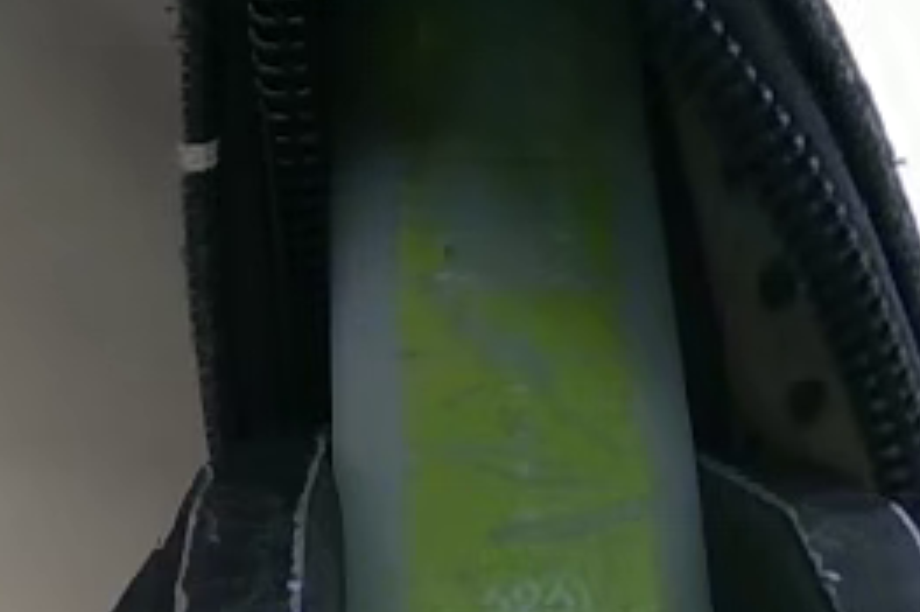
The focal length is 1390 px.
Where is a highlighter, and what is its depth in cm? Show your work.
Position in the image: (529, 540)
Endpoints: (339, 427), (688, 416)
Size in the image = √((688 - 339)² + (427 - 416)²) = 349 px
Physical size ≈ 2.2 cm
Distance from the camera = focal length · physical size / size in the image = 1390 · 2.2 / 349 = 8.8 cm
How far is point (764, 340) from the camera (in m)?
0.095
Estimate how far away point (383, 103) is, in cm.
9.8
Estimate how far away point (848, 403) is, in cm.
9.3
